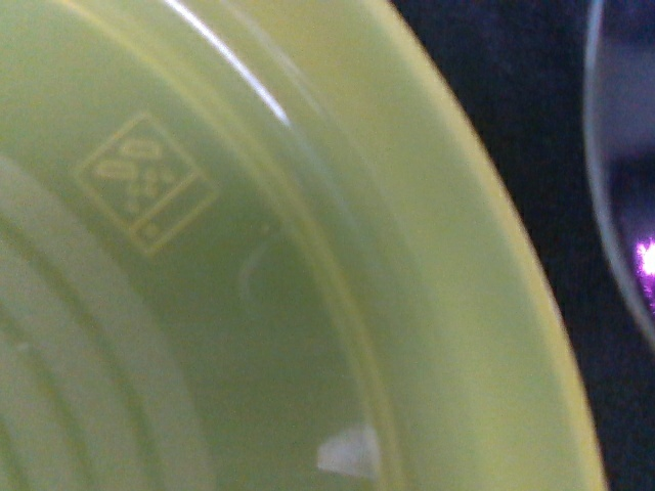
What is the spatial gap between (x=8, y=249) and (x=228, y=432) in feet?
0.10

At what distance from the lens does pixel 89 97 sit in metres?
0.07

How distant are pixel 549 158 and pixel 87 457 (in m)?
0.06

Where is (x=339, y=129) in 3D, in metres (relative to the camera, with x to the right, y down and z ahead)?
(0.001, -0.012, 0.062)

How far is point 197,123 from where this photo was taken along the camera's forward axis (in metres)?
0.07

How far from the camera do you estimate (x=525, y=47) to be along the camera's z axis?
71mm

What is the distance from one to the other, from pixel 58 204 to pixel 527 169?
0.174ft

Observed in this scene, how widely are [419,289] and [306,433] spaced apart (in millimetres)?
22

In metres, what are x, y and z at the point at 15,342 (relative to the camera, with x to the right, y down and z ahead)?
(-0.035, 0.011, 0.070)

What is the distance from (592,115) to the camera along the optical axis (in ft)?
0.23

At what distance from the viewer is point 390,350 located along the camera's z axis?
0.07 meters

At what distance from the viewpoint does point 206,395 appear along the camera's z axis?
0.230 feet

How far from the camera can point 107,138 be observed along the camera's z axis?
71mm

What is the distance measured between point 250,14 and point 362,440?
0.154ft

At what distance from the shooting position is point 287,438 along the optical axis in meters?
0.07

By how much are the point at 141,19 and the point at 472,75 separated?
0.04 metres

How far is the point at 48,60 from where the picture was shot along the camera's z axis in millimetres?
71

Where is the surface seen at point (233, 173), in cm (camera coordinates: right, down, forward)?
(-1.1, -0.8, 7.1)
